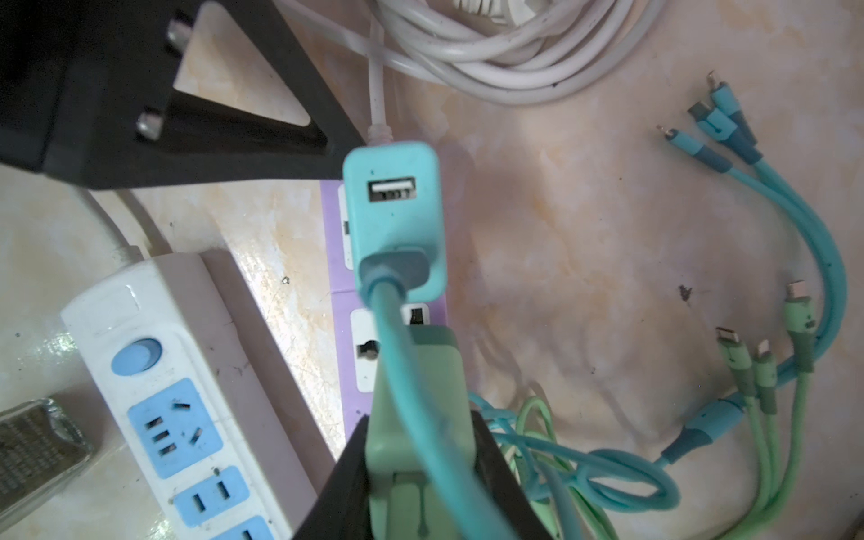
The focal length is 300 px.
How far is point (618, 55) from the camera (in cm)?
14.1
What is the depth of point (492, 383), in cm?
16.0
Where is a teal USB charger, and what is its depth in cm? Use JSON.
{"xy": [391, 175], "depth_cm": 7.8}
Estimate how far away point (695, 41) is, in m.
0.150
